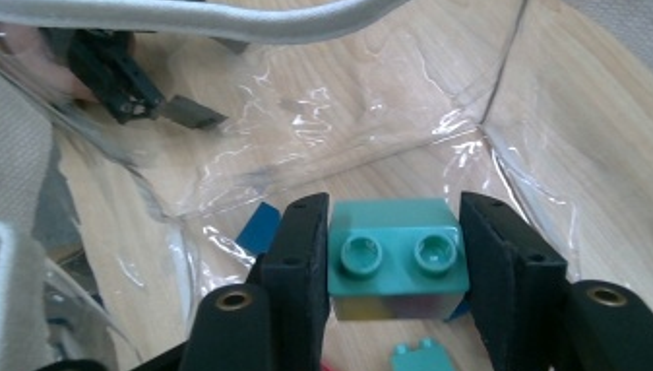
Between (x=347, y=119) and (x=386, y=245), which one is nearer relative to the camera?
(x=386, y=245)

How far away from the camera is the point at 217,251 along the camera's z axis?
29.7 centimetres

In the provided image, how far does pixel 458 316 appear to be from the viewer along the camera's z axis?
248 mm

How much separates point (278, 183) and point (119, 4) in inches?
8.18

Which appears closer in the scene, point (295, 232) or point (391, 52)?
point (295, 232)

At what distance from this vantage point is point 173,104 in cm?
30.1

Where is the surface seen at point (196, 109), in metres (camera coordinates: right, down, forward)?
(-0.092, -0.054, 0.309)

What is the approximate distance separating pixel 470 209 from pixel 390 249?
0.065ft

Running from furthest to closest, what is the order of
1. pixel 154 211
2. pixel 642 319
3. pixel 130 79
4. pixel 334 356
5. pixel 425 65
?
pixel 425 65
pixel 154 211
pixel 130 79
pixel 334 356
pixel 642 319

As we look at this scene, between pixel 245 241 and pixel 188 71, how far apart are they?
0.18 m

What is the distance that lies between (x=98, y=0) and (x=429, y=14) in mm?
302

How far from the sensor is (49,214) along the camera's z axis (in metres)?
0.33

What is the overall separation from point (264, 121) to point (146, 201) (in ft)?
0.35

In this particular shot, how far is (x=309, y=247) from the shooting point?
78mm

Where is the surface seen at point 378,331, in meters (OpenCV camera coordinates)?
(0.033, 0.092, 0.262)

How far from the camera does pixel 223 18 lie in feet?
0.34

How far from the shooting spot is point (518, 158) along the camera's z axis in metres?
0.29

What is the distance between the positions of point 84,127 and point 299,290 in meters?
0.35

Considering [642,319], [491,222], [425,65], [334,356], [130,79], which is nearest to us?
[642,319]

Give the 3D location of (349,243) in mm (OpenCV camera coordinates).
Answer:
(5, 13, 91)

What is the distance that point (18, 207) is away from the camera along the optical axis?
15.2 centimetres

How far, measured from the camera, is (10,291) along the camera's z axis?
82 mm

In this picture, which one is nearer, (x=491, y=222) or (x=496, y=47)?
(x=491, y=222)
